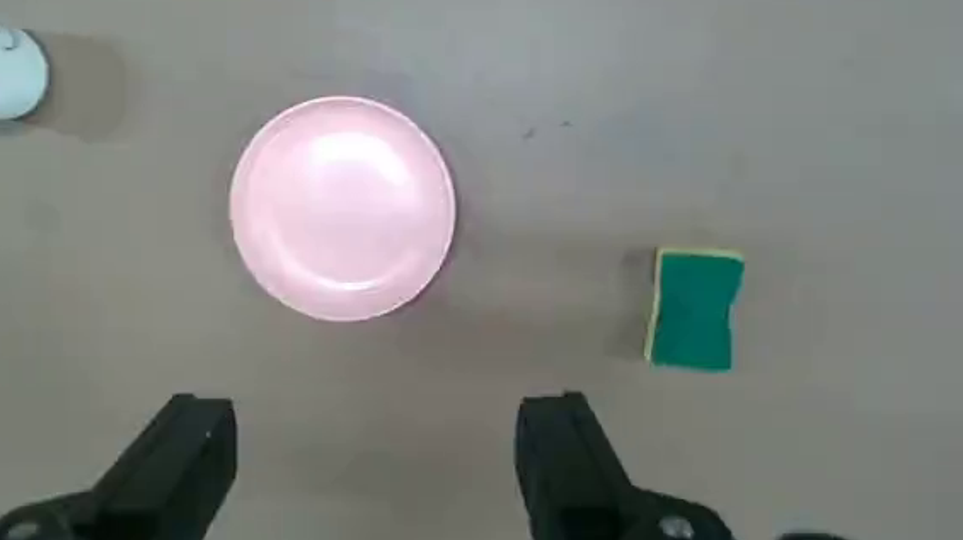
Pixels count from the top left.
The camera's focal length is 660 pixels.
the sponge aperture needed: 2.6in
true length of the sponge: 4.1in
